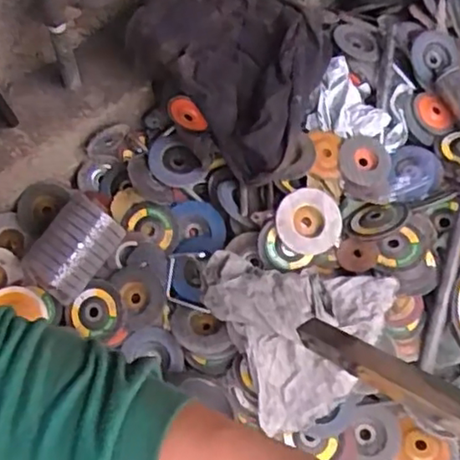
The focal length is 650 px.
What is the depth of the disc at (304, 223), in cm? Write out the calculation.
Edges: (309, 187), (309, 258)
True size: about 10.5 cm
Apparent size = 258 - 187 = 71 px
Distance = focal length * true size / apparent size = 650 * 10.5 / 71 = 96.1 cm
